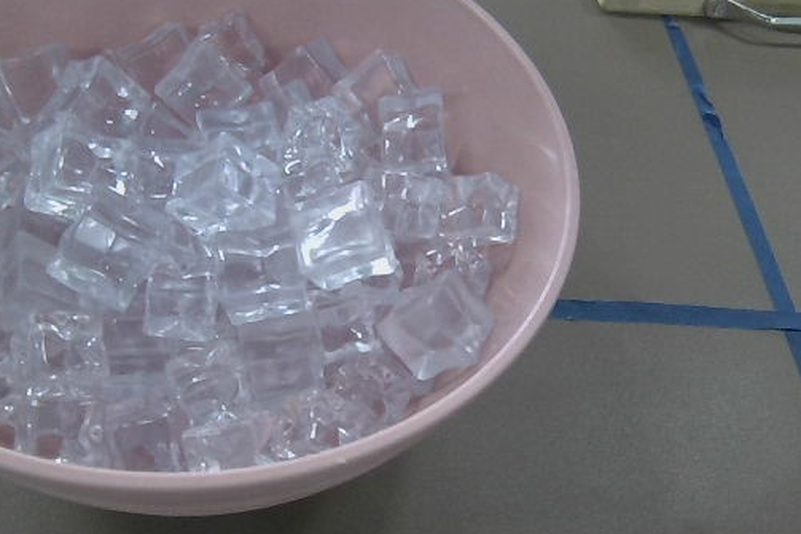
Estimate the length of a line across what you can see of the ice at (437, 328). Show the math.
Actual span ≈ 2.8 cm
Endpoints: (403, 361), (474, 294)
Span in the image = √((474 − 403)² + (361 − 294)²) = 98 px
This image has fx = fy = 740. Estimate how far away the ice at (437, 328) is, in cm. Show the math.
Distance from the camera = focal length × actual span / span in the image = 740 × 2.8 / 98 = 21.1 cm
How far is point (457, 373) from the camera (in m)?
0.21
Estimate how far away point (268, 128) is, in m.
0.23
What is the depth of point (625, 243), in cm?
33.2
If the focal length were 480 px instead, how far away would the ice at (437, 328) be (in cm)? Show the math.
Distance from the camera = focal length × actual span / span in the image = 480 × 2.8 / 98 = 13.7 cm
